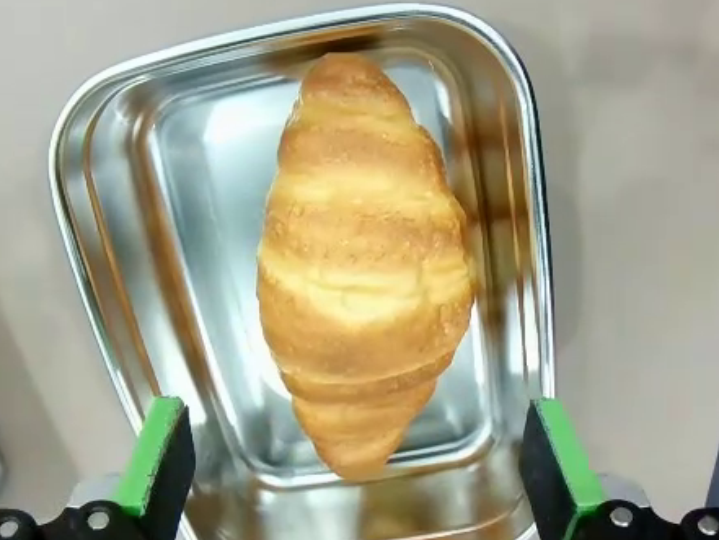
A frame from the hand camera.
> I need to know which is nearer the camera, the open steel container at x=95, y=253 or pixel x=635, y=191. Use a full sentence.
Of the open steel container at x=95, y=253 and pixel x=635, y=191, the camera is closer to the open steel container at x=95, y=253.
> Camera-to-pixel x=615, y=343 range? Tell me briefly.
The range from the camera to pixel x=615, y=343 is 8.8 inches.
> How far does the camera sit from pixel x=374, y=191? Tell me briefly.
The camera sees pixel x=374, y=191 at a depth of 6.2 inches.
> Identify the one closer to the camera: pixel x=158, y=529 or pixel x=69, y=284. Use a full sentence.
Measured from the camera, the closer of pixel x=158, y=529 and pixel x=69, y=284 is pixel x=158, y=529.
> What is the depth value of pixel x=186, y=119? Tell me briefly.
The picture puts pixel x=186, y=119 at a depth of 7.3 inches.
